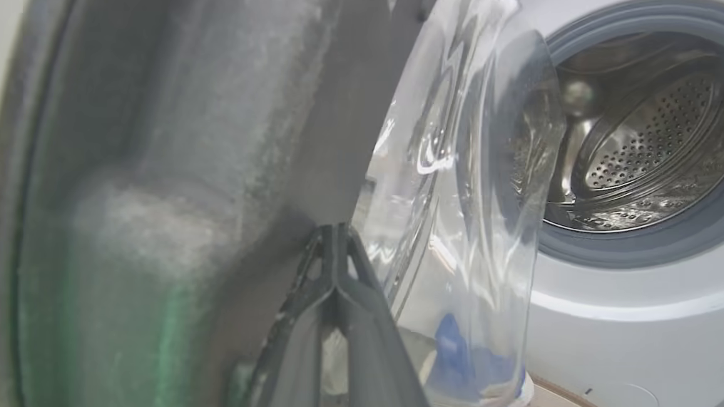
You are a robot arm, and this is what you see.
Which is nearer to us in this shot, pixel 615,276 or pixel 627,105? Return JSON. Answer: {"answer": "pixel 627,105"}
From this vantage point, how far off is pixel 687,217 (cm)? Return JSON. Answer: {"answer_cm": 47.2}
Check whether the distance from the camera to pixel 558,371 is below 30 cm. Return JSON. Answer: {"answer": false}
